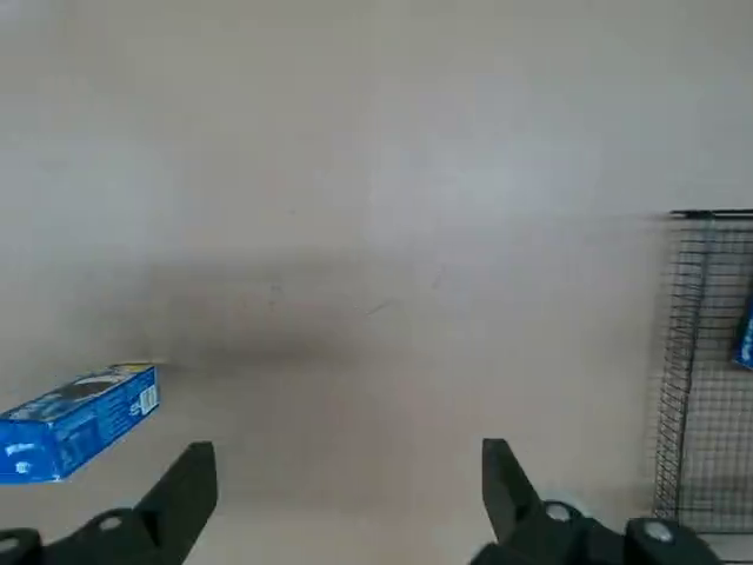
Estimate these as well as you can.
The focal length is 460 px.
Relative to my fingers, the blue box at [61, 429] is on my left.
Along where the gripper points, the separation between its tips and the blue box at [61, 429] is 22.6 centimetres.
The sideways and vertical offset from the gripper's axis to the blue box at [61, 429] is 26.7 centimetres left and 9.8 centimetres down.
